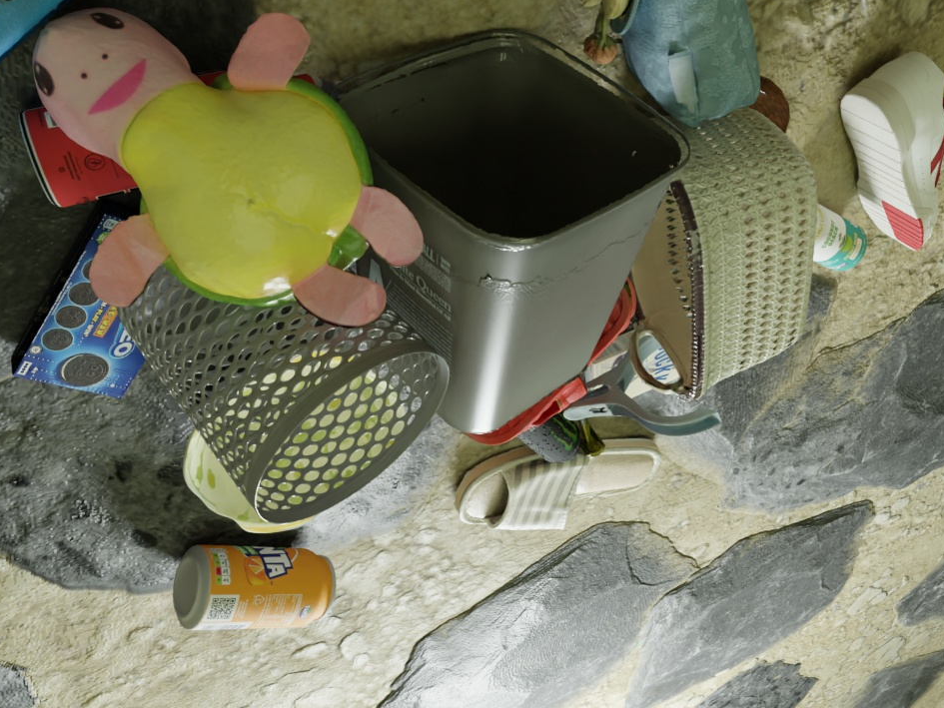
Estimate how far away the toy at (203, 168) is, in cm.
52.9
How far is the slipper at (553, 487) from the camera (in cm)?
106.9
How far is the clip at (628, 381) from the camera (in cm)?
93.7
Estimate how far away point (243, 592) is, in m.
0.871
